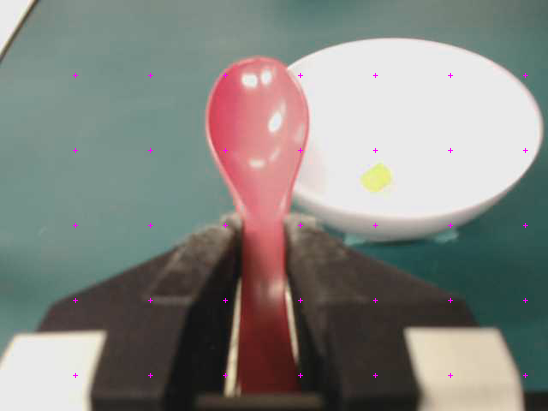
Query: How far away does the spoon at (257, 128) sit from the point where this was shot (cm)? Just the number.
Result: 17.7
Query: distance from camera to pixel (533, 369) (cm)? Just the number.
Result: 26.7
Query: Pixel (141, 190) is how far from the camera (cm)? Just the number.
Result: 37.2
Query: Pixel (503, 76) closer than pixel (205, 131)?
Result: yep
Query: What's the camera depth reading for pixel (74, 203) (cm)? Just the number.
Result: 36.7
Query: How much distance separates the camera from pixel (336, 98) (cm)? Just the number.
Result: 36.8
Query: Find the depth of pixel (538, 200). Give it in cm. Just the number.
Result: 34.1
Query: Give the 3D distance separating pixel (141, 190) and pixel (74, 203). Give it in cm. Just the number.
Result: 4.4
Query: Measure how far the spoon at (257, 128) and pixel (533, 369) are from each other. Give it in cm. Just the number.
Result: 18.9
